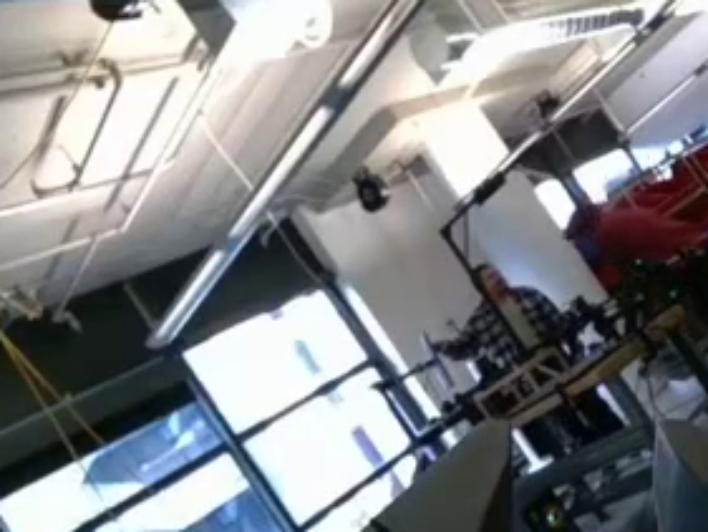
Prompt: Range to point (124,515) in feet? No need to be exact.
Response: About 18 feet

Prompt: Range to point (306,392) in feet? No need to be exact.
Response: About 19 feet

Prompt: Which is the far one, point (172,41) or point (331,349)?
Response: Point (331,349)

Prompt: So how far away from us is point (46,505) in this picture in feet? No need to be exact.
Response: About 18 feet

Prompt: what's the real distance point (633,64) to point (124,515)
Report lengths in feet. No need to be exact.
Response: About 15 feet

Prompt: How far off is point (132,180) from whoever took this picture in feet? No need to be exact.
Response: About 16 feet

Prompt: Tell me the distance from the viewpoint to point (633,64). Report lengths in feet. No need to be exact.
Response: About 18 feet

